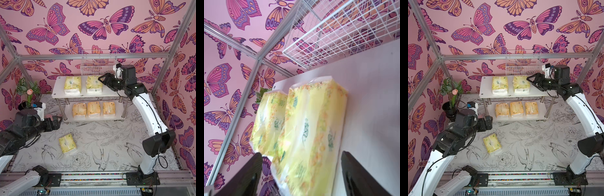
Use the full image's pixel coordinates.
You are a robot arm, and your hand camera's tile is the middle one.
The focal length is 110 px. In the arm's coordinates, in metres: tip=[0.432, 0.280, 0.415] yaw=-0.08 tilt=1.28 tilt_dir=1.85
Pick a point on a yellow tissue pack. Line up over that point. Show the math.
Yellow tissue pack: pixel (310, 132)
Spot straight below the gripper: (315, 161)
Offset right in the image: about -0.002 m
Offset up in the image: about 0.026 m
Image right, in the arm's axes = (cos(yaw), sin(yaw)) = (cos(-0.08), sin(-0.08)) = (0.997, -0.080)
Image up, in the arm's axes = (-sin(yaw), cos(yaw)) = (0.080, 0.997)
Move = offset right * image right + offset up * image up = -0.002 * (0.997, -0.080) + 0.026 * (0.080, 0.997) = (0.000, 0.026) m
Target = tip + move = (0.432, 0.280) + (0.000, 0.026) = (0.432, 0.306) m
Length of the move = sqrt(0.000^2 + 0.026^2) = 0.026 m
Already lined up (within 0.02 m)? 0.026 >= 0.02, so no
